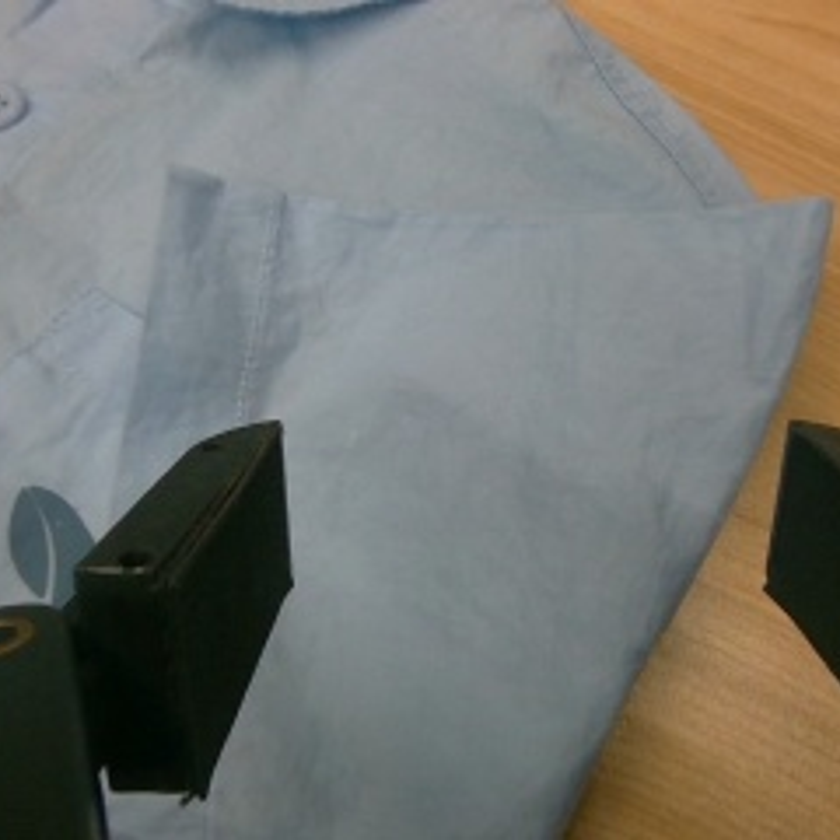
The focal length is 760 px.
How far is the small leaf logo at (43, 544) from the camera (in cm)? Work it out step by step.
Physical size ≈ 1.6 cm
Edge pixels: (28, 581), (62, 501)
Size in the image = √((62 - 28)² + (581 - 501)²) = 87 px
Depth = focal length × physical size / size in the image = 760 × 1.6 / 87 = 14.0 cm
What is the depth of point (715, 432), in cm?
14.4
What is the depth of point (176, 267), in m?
0.162
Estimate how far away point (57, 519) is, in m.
0.144
